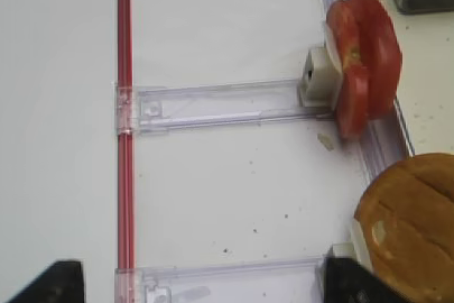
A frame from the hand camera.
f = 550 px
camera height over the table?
About 0.322 m.
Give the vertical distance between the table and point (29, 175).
About 0.000 m.
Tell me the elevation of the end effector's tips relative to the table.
About 0.203 m.
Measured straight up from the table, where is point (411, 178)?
About 0.047 m.
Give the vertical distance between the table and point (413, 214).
About 0.045 m.
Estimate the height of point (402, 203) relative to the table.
About 0.042 m.
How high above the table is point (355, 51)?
About 0.055 m.
